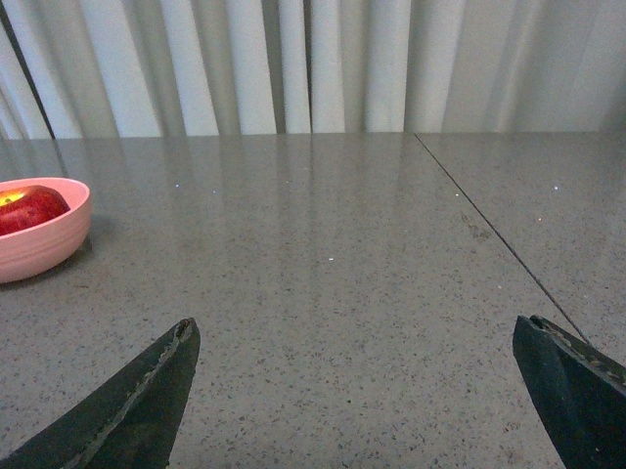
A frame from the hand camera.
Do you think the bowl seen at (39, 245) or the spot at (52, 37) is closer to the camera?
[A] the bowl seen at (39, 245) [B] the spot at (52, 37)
A
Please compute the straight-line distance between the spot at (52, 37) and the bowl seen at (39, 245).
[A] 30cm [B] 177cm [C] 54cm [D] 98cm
C
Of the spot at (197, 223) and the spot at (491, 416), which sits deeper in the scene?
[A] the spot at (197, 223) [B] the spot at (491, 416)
A
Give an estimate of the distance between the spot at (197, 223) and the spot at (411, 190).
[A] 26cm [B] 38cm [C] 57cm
A
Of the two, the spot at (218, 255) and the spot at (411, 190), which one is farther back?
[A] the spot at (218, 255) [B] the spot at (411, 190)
B
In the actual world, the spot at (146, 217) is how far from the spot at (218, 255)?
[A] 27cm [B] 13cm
B
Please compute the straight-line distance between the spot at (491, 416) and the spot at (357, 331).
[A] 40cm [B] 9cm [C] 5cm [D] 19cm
B
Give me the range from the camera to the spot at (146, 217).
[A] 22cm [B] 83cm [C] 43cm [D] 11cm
C
